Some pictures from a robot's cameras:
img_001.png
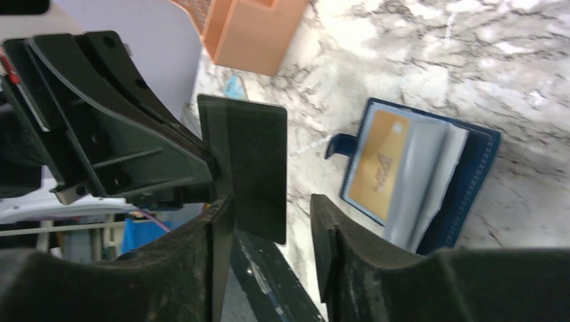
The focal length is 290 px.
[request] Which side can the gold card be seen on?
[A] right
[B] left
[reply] A
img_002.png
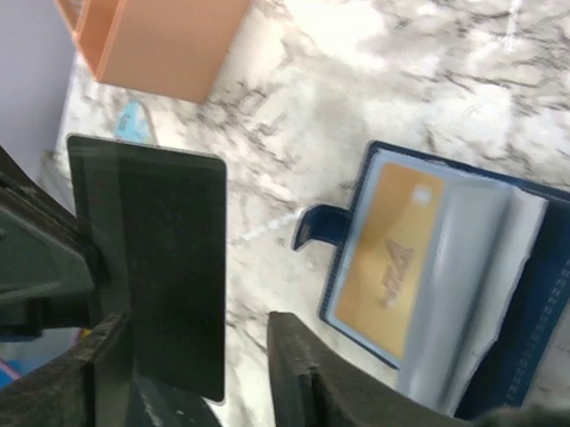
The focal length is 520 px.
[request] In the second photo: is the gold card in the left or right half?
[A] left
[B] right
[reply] B
